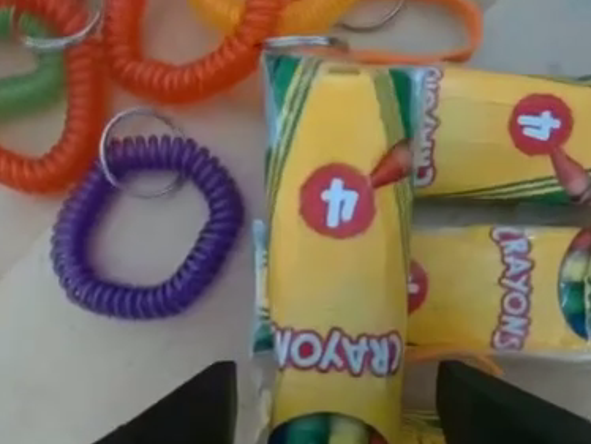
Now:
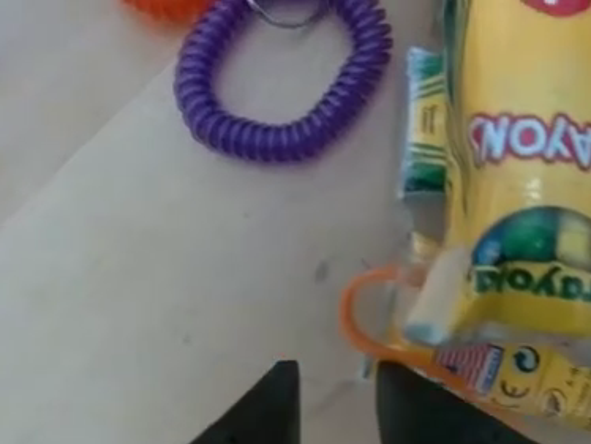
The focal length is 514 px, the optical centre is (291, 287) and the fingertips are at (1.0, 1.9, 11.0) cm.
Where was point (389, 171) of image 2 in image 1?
[246, 326]
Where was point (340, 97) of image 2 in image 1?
[199, 261]
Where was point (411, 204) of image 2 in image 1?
[260, 363]
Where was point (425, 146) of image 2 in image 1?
[268, 311]
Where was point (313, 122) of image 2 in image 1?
[175, 286]
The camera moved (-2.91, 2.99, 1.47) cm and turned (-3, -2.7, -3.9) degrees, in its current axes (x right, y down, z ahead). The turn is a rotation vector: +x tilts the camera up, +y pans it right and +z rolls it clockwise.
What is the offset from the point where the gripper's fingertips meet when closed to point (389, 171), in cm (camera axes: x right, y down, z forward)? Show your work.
Same point in image 1: (246, 326)
Lens distortion: small
With the camera's turn undone = (246, 326) rotated by (3, 2.7, 3.9) degrees = (269, 297)
Parallax in y = 297 - 171 = 126 px
Pixels from centre = 297 - 287 = 10 px
Depth = (focal length * move down - pixels from centre * move ahead) / parallax = (514 * 2.99 - 10 * 1.47) / 126 = (1536.86 - 14.7) / 126 = 1522.16 / 126 = 12.1 cm
Right of the camera = (x - centre x) * depth / focal length = (389 - 291) * 12.1 / 514 = 2.3 cm
Down from the camera = (y - centre y) * depth / focal length = (171 - 287) * 12.1 / 514 = -2.7 cm
Offset = (right, down, depth) - fingertips = (2.3, -2.7, 12.1) - (1.0, 1.9, 11.0) = (1.3, -4.6, 1.1) cm
Between the fingers? no
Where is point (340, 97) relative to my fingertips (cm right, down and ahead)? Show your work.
Same point in image 1: (199, 261)
Lens distortion: small
With the camera's turn undone = (199, 261) rotated by (3, 2.7, 3.9) degrees = (226, 229)
Parallax in y = 229 - 97 = 132 px
Pixels from centre = 229 - 287 = -58 px
Depth = (focal length * move down - pixels from centre * move ahead) / parallax = (514 * 2.99 - (-58) * 1.47) / 132 = (1536.86 - (-85.26)) / 132 = 1622.12 / 132 = 12.3 cm
Right of the camera = (x - centre x) * depth / focal length = (340 - 291) * 12.3 / 514 = 1.2 cm
Down from the camera = (y - centre y) * depth / focal length = (97 - 287) * 12.3 / 514 = -4.5 cm
Offset = (right, down, depth) - fingertips = (1.2, -4.5, 12.3) - (1.0, 1.9, 11.0) = (0.2, -6.4, 1.3) cm
Between the fingers? no
